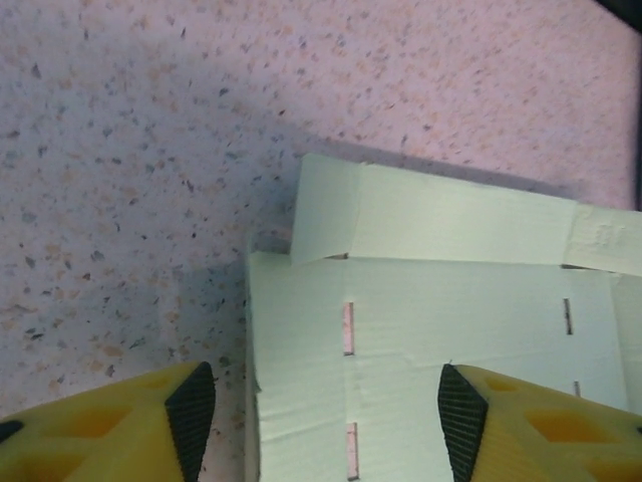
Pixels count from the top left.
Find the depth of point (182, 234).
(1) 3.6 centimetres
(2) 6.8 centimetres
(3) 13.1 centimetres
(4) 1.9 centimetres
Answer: (3)
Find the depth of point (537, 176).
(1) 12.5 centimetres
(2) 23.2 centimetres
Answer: (2)
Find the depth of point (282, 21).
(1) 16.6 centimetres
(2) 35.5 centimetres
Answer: (1)
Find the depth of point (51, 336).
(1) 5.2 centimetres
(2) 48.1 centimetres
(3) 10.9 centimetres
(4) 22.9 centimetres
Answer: (3)
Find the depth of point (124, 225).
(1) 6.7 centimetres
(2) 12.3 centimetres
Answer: (2)
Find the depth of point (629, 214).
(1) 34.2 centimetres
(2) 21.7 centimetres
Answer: (2)
